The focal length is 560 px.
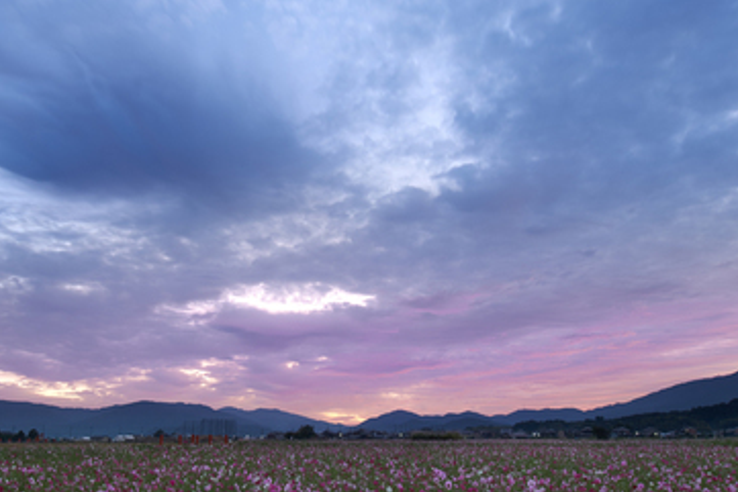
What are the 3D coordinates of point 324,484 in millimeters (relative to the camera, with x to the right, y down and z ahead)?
(-1230, 5947, 13566)

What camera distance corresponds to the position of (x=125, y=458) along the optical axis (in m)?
20.6

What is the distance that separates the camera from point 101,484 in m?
12.2

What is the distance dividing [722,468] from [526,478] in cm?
762

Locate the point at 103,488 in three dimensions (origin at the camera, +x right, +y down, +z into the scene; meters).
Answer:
(-5.77, 5.31, 11.32)

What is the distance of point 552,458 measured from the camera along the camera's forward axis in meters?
22.8

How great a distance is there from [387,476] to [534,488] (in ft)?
15.0

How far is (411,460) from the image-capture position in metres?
21.9

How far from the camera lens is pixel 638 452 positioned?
91.9 feet

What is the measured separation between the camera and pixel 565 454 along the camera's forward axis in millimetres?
25634

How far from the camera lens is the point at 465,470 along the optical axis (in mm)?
17591

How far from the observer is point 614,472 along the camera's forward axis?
1747 centimetres

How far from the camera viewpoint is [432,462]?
2103cm

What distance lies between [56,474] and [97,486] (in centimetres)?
350

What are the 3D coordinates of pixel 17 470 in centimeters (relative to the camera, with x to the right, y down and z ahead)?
(-1034, 669, 1512)
